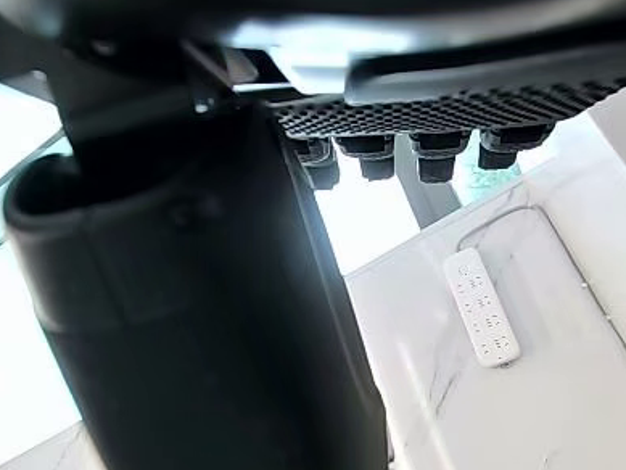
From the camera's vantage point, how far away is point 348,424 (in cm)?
6.4

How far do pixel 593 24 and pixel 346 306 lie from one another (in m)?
0.051

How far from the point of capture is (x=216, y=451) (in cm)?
5.7

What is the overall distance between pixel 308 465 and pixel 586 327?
2.603ft

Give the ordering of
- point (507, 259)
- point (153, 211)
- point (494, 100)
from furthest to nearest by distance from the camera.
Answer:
point (507, 259), point (494, 100), point (153, 211)

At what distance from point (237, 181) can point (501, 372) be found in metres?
0.807

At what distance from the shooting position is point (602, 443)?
0.643 metres

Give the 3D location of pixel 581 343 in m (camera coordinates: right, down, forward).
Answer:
(0.422, 0.170, 0.709)

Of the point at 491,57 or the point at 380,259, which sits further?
the point at 380,259

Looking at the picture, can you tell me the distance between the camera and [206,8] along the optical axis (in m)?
0.055

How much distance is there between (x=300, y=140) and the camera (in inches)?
4.50

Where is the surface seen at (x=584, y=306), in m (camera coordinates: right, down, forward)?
(0.436, 0.114, 0.727)

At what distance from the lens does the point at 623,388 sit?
65.4cm

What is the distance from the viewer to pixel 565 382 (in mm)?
700

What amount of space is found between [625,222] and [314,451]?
13.61 inches

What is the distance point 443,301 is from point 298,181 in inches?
33.08

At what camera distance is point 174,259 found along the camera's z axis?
0.170ft

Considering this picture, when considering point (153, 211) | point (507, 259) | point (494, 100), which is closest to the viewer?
point (153, 211)

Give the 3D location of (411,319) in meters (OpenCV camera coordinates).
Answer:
(0.182, 0.157, 0.885)

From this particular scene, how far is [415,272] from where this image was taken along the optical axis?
91.7 cm

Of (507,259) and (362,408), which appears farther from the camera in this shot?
(507,259)

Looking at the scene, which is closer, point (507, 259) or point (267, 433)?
point (267, 433)
